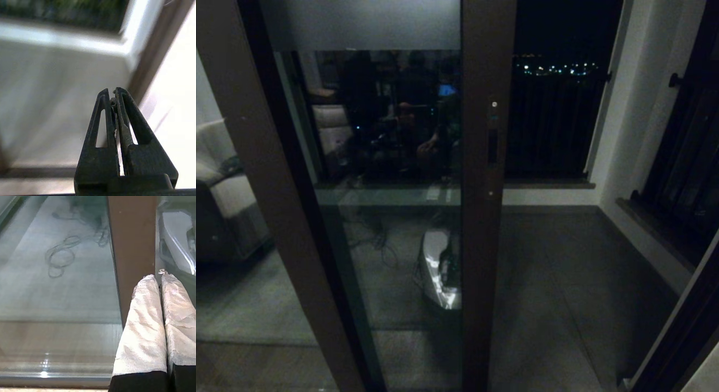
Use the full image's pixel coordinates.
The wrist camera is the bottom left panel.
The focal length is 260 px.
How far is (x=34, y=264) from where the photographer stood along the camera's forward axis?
1.986 feet

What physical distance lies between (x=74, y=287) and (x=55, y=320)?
16.0 cm

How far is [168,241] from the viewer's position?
1.713 feet

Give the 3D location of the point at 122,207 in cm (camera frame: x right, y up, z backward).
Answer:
(4.2, 14.3, -42.1)

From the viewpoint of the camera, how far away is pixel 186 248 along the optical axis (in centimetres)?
53.2

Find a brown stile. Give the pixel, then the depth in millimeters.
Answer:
(129,231), 454 millimeters

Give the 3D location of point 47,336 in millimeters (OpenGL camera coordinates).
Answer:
(-153, -136, -838)

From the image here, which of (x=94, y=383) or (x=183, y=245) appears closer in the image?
(x=183, y=245)

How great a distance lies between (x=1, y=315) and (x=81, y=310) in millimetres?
233

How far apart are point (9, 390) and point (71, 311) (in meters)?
0.507

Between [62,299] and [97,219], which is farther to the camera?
[62,299]

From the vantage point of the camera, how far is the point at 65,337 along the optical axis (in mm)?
829

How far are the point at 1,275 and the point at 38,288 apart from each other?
0.091 metres

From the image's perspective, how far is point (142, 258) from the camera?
50.0 cm

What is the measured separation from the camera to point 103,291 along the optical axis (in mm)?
645

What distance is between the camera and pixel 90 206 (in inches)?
18.52

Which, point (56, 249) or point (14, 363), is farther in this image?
point (14, 363)

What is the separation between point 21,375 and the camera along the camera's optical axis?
99.4 cm
